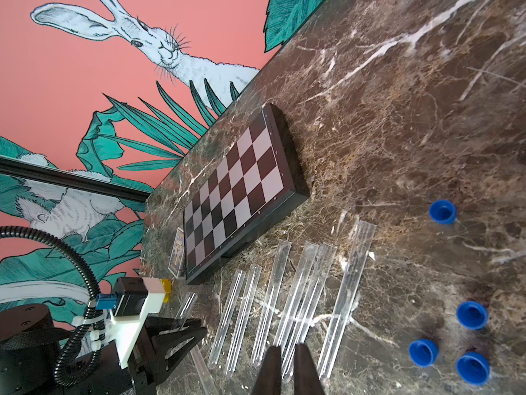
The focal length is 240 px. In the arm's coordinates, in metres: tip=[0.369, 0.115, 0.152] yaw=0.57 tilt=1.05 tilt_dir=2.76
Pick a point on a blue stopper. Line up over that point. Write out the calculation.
Blue stopper: at (471, 364)
Going straight down, the gripper lands at: (292, 354)
Gap right in the image ≈ 0.037 m
Gap up in the image ≈ -0.015 m
Image right, in the arm's axes = (cos(yaw), sin(yaw)) = (cos(0.57), sin(0.57)) = (0.842, 0.540)
Image up, in the arm's axes = (-sin(yaw), cos(yaw)) = (-0.540, 0.842)
Move = gap right * image right + gap up * image up = 0.037 * (0.842, 0.540) + (-0.015) * (-0.540, 0.842) = (0.039, 0.007) m
Target = tip + move = (0.369, 0.115) + (0.039, 0.007) = (0.408, 0.122) m
Length of the move = sqrt(0.039^2 + 0.007^2) = 0.040 m
Already lined up (within 0.02 m)? 0.040 >= 0.02, so no
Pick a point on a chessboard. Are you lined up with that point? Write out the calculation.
Chessboard: at (252, 191)
Going straight down, the gripper lands at: (292, 354)
Gap right in the image ≈ -0.168 m
Gap up in the image ≈ 0.153 m
Image right, in the arm's axes = (cos(yaw), sin(yaw)) = (cos(0.57), sin(0.57)) = (0.842, 0.540)
Image up, in the arm's axes = (-sin(yaw), cos(yaw)) = (-0.540, 0.842)
Move = gap right * image right + gap up * image up = -0.168 * (0.842, 0.540) + 0.153 * (-0.540, 0.842) = (-0.224, 0.038) m
Target = tip + move = (0.369, 0.115) + (-0.224, 0.038) = (0.145, 0.153) m
Length of the move = sqrt((-0.224)^2 + 0.038^2) = 0.227 m
Lined up (within 0.02 m)? 0.227 >= 0.02, so no
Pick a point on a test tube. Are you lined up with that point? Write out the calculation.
Test tube: at (238, 280)
Going straight down, the gripper lands at: (292, 354)
Gap right in the image ≈ -0.239 m
Gap up in the image ≈ 0.048 m
Image right, in the arm's axes = (cos(yaw), sin(yaw)) = (cos(0.57), sin(0.57)) = (0.842, 0.540)
Image up, in the arm's axes = (-sin(yaw), cos(yaw)) = (-0.540, 0.842)
Move = gap right * image right + gap up * image up = -0.239 * (0.842, 0.540) + 0.048 * (-0.540, 0.842) = (-0.227, -0.089) m
Target = tip + move = (0.369, 0.115) + (-0.227, -0.089) = (0.142, 0.026) m
Length of the move = sqrt((-0.227)^2 + (-0.089)^2) = 0.244 m
Lined up (within 0.02 m)? 0.244 >= 0.02, so no
